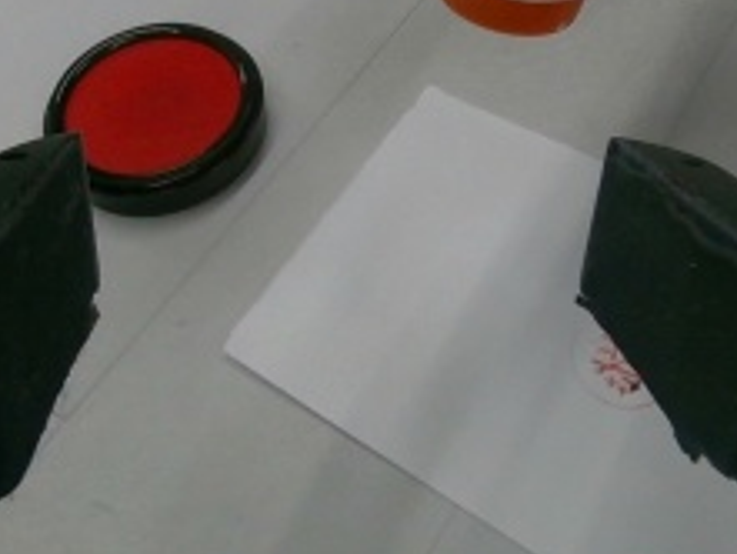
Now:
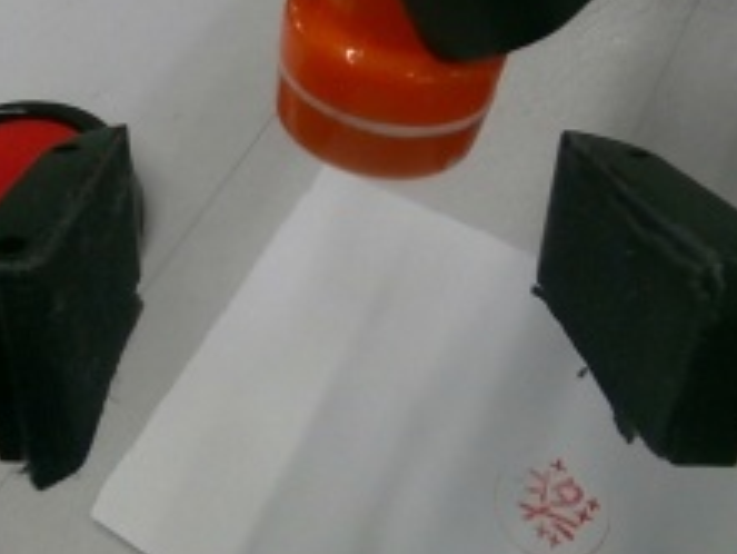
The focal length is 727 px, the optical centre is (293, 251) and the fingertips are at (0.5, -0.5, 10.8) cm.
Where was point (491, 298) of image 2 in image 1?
[551, 193]
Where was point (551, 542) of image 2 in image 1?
[620, 391]
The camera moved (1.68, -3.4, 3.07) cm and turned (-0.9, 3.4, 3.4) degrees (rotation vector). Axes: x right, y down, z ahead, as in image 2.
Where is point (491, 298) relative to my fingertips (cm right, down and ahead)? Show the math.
Same point in image 1: (551, 193)
Lens distortion: small
Without the rotation = (551, 193) rotated by (0.9, -3.4, -3.4) degrees = (500, 169)
Shift in y = 169 - 298 = -129 px
Pixels from centre = 169 - 251 = -82 px
Depth = (focal length * move down - pixels from centre * move ahead) / shift = (727 * (-3.4) - (-82) * 3.07) / (-129) = (-2471.8 - (-251.74)) / (-129) = -2220.06 / (-129) = 17.2 cm
Right of the camera = (x - centre x) * depth / focal length = (491 - 293) * 17.2 / 727 = 4.7 cm
Down from the camera = (y - centre y) * depth / focal length = (298 - 251) * 17.2 / 727 = 1.1 cm
From the fingertips = (right, down, depth) - fingertips = (4.7, 1.1, 17.2) - (0.5, -0.5, 10.8) = (4.2, 1.6, 6.4) cm
If I closed now, would that point be between the fingertips? no
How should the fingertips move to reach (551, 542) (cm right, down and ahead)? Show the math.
Same point in image 1: (620, 391)
Lens distortion: small
Without the rotation = (620, 391) rotated by (0.9, -3.4, -3.4) degrees = (576, 358)
Shift in y = 358 - 542 = -184 px
Pixels from centre = 358 - 251 = 107 px
Depth = (focal length * move down - pixels from centre * move ahead) / shift = (727 * (-3.4) - 107 * 3.07) / (-184) = (-2471.8 - 328.49) / (-184) = -2800.29 / (-184) = 15.2 cm
Right of the camera = (x - centre x) * depth / focal length = (551 - 293) * 15.2 / 727 = 5.4 cm
Down from the camera = (y - centre y) * depth / focal length = (542 - 251) * 15.2 / 727 = 6.1 cm
From the fingertips = (right, down, depth) - fingertips = (5.4, 6.1, 15.2) - (0.5, -0.5, 10.8) = (4.9, 6.6, 4.4) cm
If I closed now, would that point be between the fingertips? no
